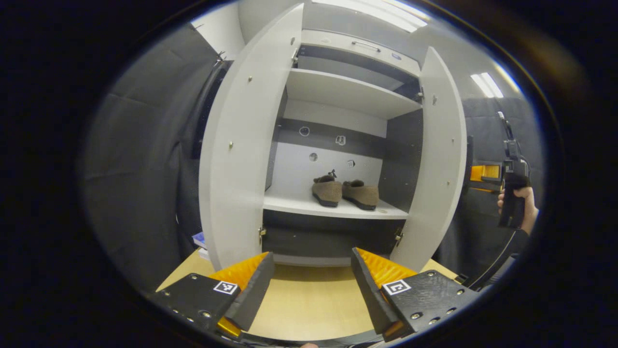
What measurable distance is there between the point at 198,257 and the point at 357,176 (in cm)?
84.0

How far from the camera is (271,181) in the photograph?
2.154 feet

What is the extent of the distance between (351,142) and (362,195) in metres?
0.296

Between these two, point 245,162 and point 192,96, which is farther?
point 192,96

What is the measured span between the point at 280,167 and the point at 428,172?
578 mm

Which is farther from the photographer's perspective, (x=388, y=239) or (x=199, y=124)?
(x=199, y=124)

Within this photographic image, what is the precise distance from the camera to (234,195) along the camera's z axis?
203 millimetres

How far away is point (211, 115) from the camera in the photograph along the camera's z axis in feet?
0.404

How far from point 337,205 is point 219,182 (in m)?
0.382

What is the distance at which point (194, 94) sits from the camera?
2.295 feet

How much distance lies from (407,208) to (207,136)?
1.998 ft

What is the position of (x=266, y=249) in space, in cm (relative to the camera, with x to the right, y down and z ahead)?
(-15.3, 30.4, 48.9)

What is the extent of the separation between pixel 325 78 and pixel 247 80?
1.153 feet

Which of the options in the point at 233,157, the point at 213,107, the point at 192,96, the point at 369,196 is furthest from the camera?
the point at 192,96

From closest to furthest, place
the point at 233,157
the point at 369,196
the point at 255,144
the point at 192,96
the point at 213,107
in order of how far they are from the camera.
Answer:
the point at 213,107 < the point at 233,157 < the point at 255,144 < the point at 369,196 < the point at 192,96

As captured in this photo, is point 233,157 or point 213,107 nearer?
point 213,107

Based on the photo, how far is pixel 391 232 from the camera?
0.521 metres

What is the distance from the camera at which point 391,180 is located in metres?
0.597

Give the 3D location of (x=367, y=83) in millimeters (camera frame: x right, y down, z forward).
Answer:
(192, -345, 395)

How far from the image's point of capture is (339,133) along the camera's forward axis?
2.129 feet

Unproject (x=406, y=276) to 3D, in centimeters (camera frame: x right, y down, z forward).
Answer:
(7.6, 8.8, 7.6)

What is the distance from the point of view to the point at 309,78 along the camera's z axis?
16.15 inches

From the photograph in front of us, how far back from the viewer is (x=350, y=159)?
66.3 centimetres
